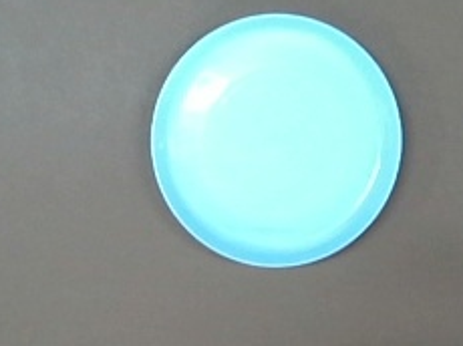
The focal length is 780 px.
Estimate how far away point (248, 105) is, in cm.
58.2
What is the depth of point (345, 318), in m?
0.614
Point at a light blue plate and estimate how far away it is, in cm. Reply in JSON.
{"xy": [274, 125], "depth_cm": 58.4}
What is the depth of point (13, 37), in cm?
58.6
